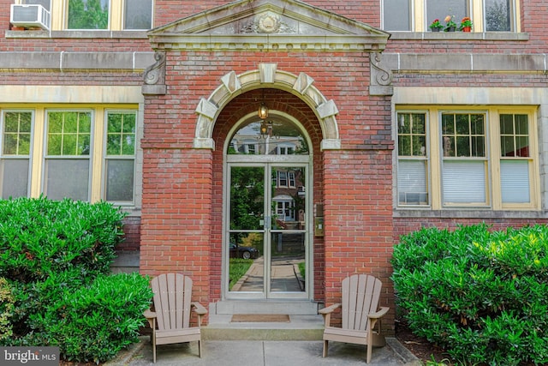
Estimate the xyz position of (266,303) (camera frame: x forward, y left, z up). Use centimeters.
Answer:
(704, 12, -205)

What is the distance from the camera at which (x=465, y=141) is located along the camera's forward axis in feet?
25.1

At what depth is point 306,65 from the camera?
21.0 ft

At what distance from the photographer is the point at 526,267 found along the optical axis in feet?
15.2

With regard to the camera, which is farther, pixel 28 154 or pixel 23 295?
pixel 28 154

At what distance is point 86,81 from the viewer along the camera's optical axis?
7457mm

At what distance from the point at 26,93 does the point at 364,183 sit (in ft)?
20.1

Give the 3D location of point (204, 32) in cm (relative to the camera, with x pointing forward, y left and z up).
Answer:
(634, 107, 230)

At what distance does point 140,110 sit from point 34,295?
11.6 feet

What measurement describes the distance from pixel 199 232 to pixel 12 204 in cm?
269

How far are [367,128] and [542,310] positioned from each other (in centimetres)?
320

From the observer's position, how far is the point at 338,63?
6.38 metres

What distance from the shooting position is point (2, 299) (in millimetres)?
5160

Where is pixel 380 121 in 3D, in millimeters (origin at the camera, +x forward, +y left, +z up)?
(6281, -1613, 933)

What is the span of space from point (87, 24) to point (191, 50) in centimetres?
286

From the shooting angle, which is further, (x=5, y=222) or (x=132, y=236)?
(x=132, y=236)

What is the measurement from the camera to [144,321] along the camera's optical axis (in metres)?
5.48

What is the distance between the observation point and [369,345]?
17.4ft

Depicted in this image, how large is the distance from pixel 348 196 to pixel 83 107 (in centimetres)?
505

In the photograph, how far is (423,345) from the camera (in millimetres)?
5828
